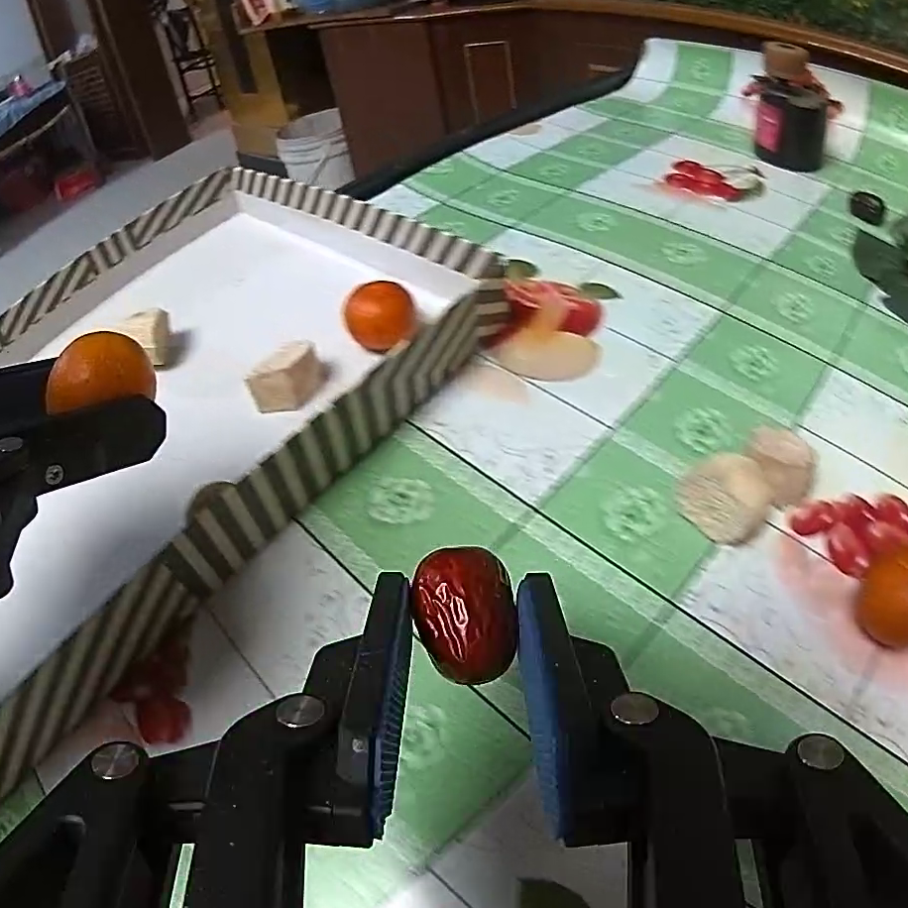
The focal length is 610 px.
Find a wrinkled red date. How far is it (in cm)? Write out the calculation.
Position in the image: (460, 600)
Opposite edges: (455, 547), (472, 683)
Apparent size = sqrt((472 - 455)^2 + (683 - 547)^2) = 137 px
True size: about 2.7 cm
Depth = focal length * true size / apparent size = 610 * 2.7 / 137 = 12.0 cm
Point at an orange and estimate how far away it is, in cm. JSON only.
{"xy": [97, 367], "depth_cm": 14.8}
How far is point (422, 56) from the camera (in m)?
1.244
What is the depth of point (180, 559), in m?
0.178
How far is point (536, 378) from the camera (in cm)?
25.2
